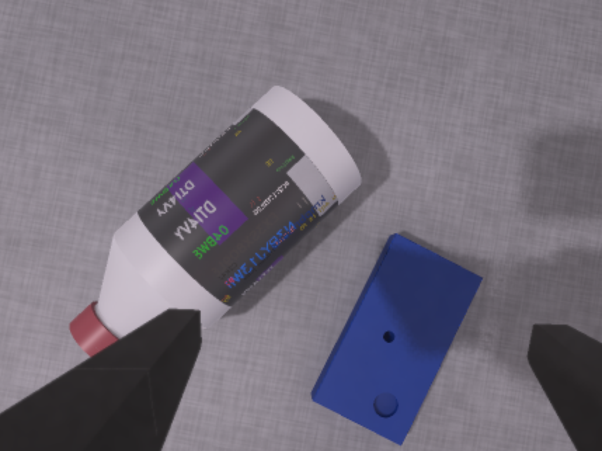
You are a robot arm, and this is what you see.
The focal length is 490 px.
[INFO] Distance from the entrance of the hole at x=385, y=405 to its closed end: 0.004 m
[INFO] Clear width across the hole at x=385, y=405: 0.012 m
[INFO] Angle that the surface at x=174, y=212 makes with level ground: 25 degrees
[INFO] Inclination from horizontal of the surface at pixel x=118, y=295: 35 degrees
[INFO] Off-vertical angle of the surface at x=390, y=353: 90 degrees
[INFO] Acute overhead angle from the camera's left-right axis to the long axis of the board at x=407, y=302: 63 degrees
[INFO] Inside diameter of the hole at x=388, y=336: 0.006 m
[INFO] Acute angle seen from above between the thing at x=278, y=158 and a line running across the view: 44 degrees
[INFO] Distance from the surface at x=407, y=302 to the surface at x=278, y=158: 0.101 m
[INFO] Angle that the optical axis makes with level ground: 84 degrees
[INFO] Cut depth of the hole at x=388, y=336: 0.010 m
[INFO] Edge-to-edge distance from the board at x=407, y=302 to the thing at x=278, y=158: 0.032 m
